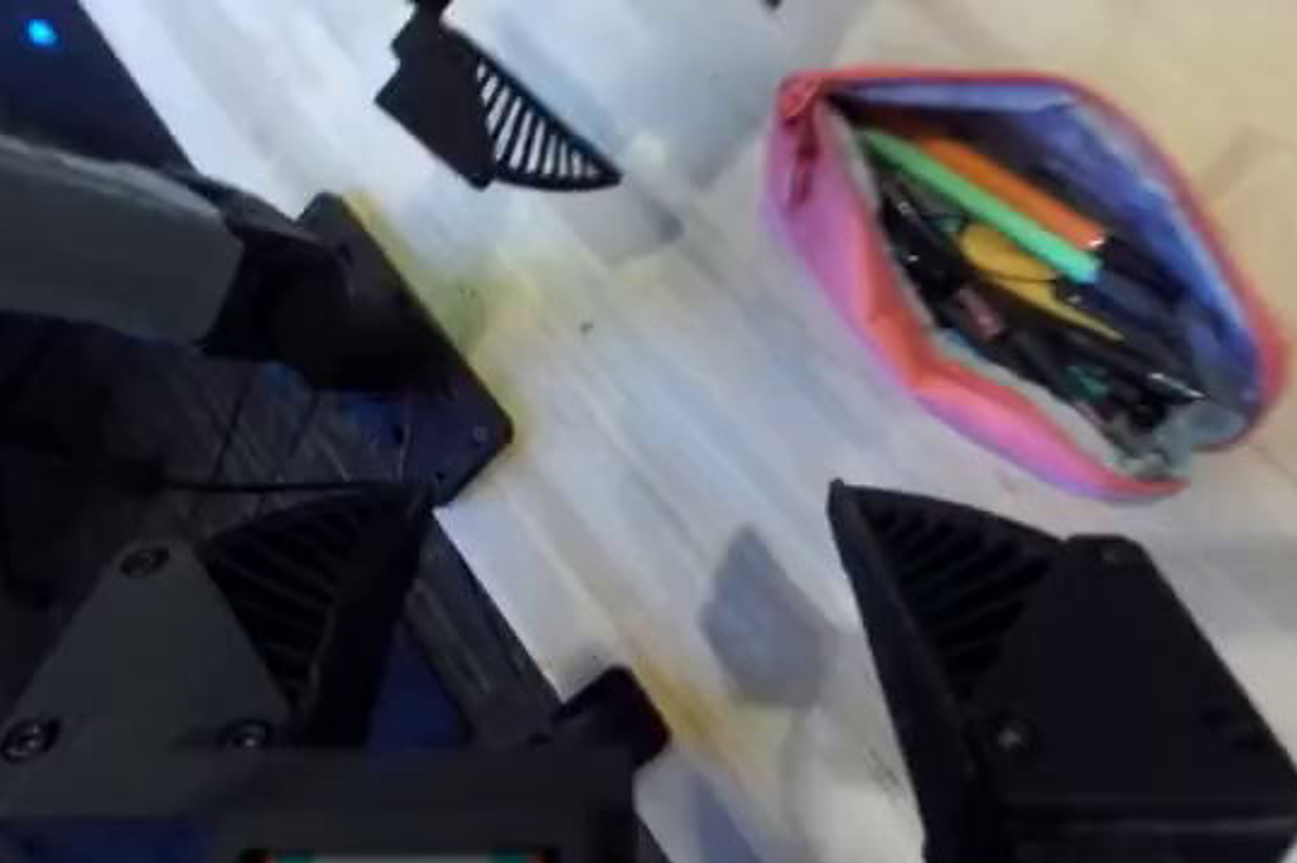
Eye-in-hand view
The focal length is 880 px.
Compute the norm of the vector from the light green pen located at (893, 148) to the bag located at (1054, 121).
0.067 m
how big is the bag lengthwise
0.186 m
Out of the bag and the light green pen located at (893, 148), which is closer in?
the bag
